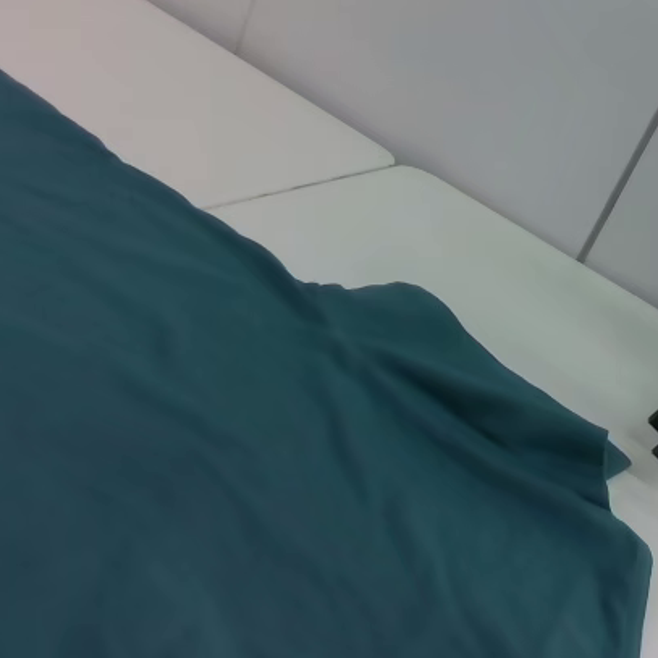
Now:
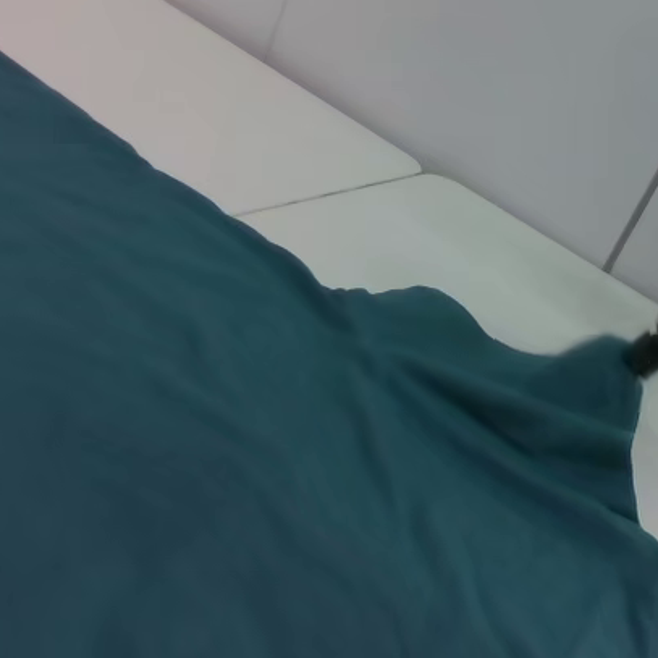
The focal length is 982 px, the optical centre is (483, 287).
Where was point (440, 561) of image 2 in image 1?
[414, 553]
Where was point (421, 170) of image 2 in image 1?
[394, 162]
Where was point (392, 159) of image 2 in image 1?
[365, 151]
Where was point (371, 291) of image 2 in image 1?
[346, 287]
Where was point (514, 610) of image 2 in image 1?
[488, 600]
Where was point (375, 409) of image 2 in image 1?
[348, 402]
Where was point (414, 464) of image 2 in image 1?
[388, 457]
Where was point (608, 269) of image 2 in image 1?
[582, 258]
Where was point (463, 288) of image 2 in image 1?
[437, 280]
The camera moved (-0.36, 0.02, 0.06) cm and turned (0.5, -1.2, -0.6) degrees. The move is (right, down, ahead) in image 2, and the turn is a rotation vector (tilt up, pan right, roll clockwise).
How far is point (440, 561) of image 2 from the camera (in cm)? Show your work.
In image 1: (414, 553)
Lens distortion: small
Without the rotation = (414, 553) rotated by (-0.5, 1.2, 0.6) degrees = (432, 561)
Parallax in x = 432 − 440 = -8 px, too small to triangulate
Depth ≈ 41.5 cm
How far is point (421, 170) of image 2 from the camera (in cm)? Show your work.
In image 1: (394, 162)
Lens distortion: small
Without the rotation = (394, 162) rotated by (-0.5, 1.2, 0.6) degrees = (416, 170)
Parallax in x = 416 − 421 = -5 px, too small to triangulate
Depth ≈ 85.9 cm
